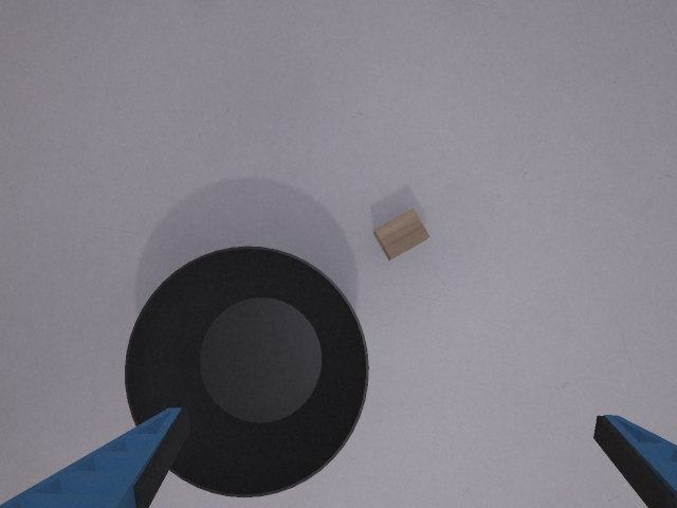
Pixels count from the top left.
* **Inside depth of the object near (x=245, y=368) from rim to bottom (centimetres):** 3.9 centimetres
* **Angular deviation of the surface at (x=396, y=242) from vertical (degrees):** 90 deg
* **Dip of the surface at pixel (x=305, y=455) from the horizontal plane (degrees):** 58 deg
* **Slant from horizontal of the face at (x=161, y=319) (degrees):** 58 deg
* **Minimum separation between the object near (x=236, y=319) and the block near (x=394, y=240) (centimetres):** 4.3 centimetres
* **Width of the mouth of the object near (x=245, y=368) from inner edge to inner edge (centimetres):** 12.8 centimetres
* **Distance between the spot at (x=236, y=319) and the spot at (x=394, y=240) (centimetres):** 10.9 centimetres
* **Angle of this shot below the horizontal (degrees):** 84 deg
